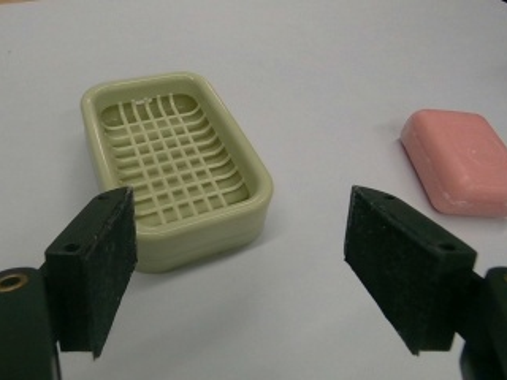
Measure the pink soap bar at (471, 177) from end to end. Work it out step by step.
True span ≈ 8.2 cm
Edges: (421, 111), (500, 216)
Span in pixels = √((500 - 421)² + (216 - 111)²) = 131 px
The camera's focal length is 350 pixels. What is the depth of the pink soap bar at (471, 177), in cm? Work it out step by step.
Distance from the camera = focal length · true span / span in pixels = 350 · 8.2 / 131 = 21.9 cm
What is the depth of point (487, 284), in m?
0.06
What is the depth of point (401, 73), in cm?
31.9
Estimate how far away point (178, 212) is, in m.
0.18
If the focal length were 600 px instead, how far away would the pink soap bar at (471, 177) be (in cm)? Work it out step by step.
Distance from the camera = focal length · true span / span in pixels = 600 · 8.2 / 131 = 37.6 cm
